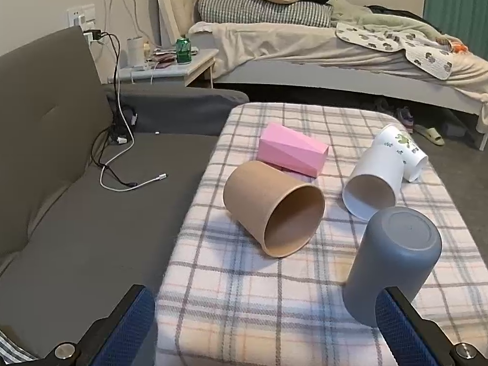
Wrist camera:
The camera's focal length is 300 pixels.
### With the gripper opened to 17 cm, will the brown paper cup at 289,226 fit between the fingers?
(A) No
(B) Yes
(B) Yes

### real length of the brown paper cup at 289,226?
(A) 5.3 cm
(B) 11.6 cm
(B) 11.6 cm

